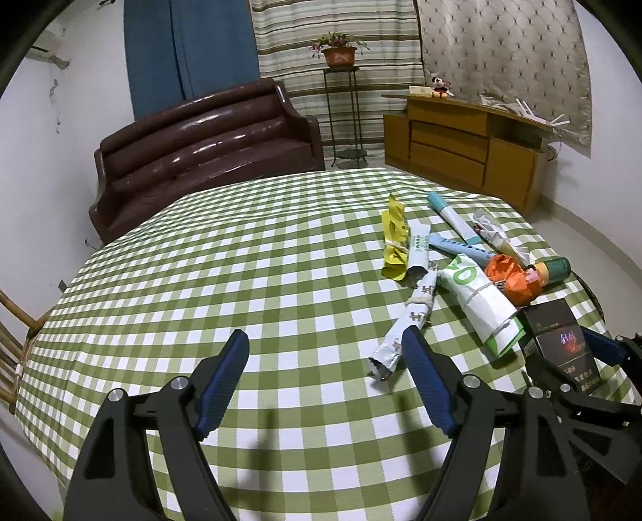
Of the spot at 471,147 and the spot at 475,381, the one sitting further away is the spot at 471,147.
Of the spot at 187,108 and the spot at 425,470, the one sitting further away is the spot at 187,108.
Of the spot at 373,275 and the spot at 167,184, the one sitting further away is the spot at 167,184.
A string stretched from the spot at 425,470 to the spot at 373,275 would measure 6.4 inches.
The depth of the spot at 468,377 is 2.8 inches.
